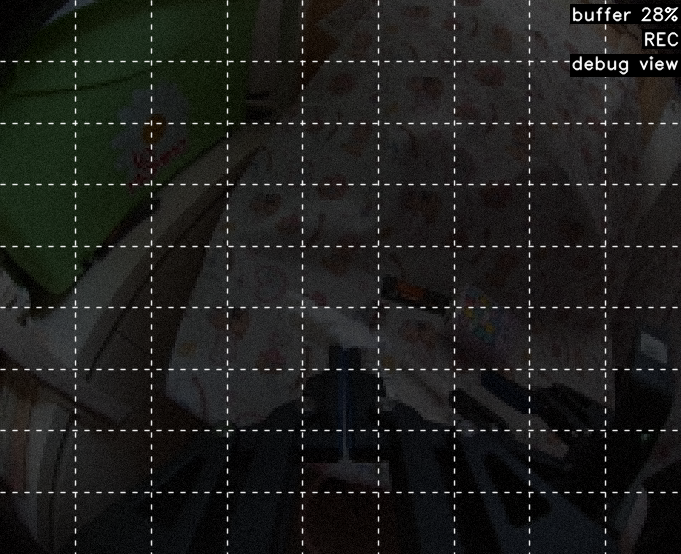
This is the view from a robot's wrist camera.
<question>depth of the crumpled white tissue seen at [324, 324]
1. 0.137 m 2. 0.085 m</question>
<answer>1</answer>
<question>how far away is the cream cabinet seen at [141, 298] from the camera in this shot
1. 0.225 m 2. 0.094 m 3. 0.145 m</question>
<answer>1</answer>
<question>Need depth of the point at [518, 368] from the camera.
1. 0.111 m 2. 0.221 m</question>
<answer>2</answer>
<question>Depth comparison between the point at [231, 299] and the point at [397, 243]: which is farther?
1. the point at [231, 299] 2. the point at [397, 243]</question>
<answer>2</answer>
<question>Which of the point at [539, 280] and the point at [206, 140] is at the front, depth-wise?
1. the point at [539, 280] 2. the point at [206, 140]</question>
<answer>1</answer>
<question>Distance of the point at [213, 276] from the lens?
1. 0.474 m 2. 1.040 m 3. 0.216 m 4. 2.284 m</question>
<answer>3</answer>
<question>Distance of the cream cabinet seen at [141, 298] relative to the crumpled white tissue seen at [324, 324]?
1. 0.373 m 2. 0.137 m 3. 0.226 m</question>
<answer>3</answer>
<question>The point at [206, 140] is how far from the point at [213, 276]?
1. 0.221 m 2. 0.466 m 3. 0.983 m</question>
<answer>1</answer>
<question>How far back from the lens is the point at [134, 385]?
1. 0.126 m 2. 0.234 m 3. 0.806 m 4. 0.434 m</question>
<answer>2</answer>
